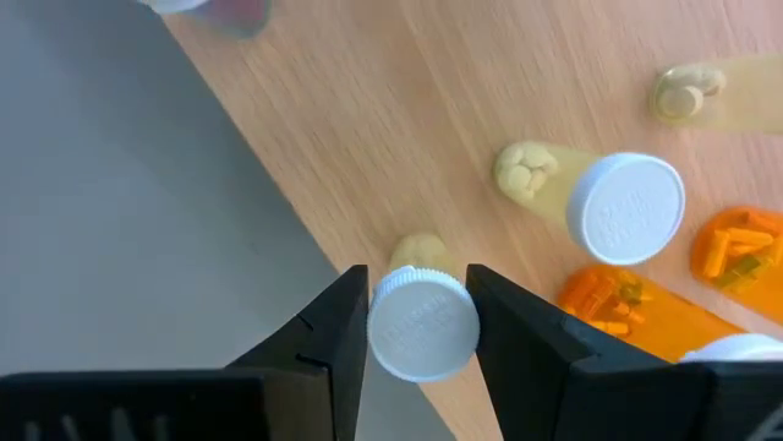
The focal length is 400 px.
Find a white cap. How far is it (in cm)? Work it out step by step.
Location: (422, 320)
Edge pixels: (414, 382), (433, 269)
Size in the image = sqrt((433 - 414)**2 + (382 - 269)**2) = 115 px
True size ~ 2.7 cm
Distance from the camera = focal length * true size / size in the image = 400 * 2.7 / 115 = 9.4 cm
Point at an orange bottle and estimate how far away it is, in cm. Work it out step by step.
Location: (738, 245)
Edge pixels: (736, 207), (736, 300)
Size in the image = 300 - 207 = 93 px
True size ~ 3.8 cm
Distance from the camera = focal length * true size / size in the image = 400 * 3.8 / 93 = 16.3 cm
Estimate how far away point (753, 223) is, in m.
0.159
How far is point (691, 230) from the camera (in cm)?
16.6
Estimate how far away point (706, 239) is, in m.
0.164
